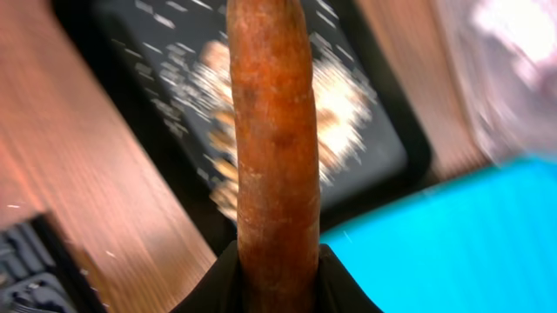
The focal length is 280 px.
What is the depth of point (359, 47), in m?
0.224
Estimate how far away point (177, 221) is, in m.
0.275
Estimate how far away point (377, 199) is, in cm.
24.9
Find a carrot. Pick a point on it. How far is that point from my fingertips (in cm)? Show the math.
Where the fingertips would meet: at (276, 257), depth ≈ 9.5 cm
Carrot: at (267, 33), depth ≈ 7.2 cm
Ahead = object depth − fingertip depth = 7.2 − 9.5 = -2.3 cm
Right of the fingertips ≈ -0.2 cm
Down from the fingertips ≈ -6.5 cm
Straight-line distance = √(ahead² + right² + down²) = √((-2.3)² + (-0.2)² + (-6.5)²) = 6.9 cm
